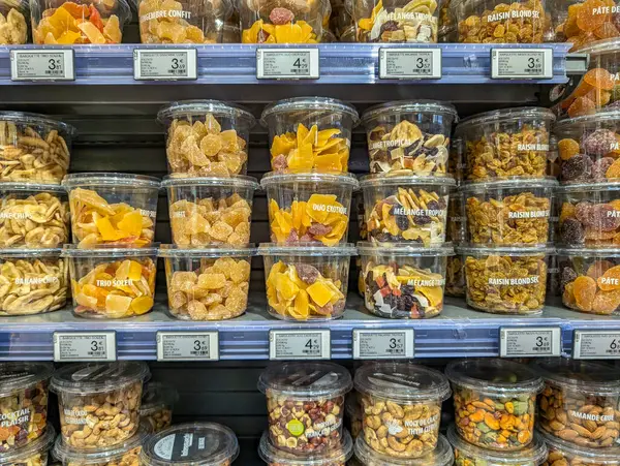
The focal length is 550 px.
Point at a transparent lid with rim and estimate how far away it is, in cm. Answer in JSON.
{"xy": [402, 382], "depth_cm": 71.6}
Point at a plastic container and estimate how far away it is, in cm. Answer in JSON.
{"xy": [99, 402], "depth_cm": 69.1}
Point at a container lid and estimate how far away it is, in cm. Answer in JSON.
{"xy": [98, 376], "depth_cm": 71.0}
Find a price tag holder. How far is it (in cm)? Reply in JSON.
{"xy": [42, 64], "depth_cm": 62.5}
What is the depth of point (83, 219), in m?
0.690
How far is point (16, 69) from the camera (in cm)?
62.5
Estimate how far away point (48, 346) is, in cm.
62.6
